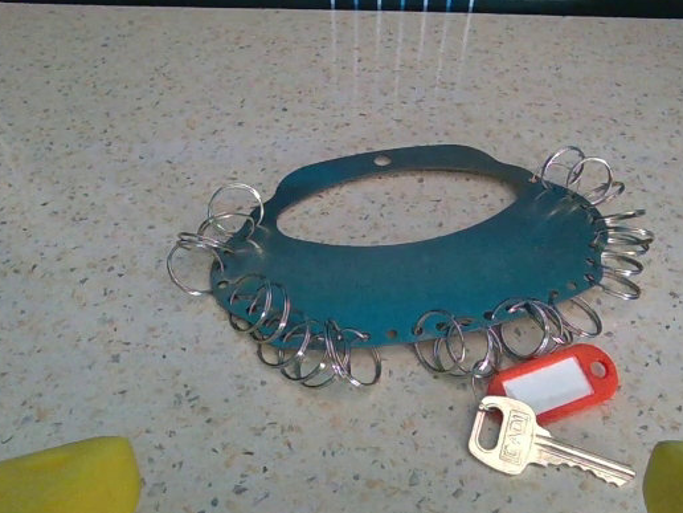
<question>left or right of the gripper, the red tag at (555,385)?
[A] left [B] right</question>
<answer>B</answer>
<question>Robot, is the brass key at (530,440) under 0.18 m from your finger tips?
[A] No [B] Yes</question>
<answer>B</answer>
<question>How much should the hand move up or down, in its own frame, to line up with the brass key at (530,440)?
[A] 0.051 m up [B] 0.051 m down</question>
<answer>B</answer>
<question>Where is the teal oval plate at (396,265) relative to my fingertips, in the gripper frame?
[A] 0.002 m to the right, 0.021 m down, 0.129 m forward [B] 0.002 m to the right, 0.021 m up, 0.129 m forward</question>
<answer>A</answer>
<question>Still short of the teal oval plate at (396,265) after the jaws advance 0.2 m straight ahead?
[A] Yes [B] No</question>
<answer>B</answer>
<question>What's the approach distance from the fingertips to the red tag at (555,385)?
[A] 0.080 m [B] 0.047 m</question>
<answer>A</answer>
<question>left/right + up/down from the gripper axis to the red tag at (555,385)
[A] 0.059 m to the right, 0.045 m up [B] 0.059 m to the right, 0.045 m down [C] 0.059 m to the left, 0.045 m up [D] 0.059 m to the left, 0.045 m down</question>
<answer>B</answer>
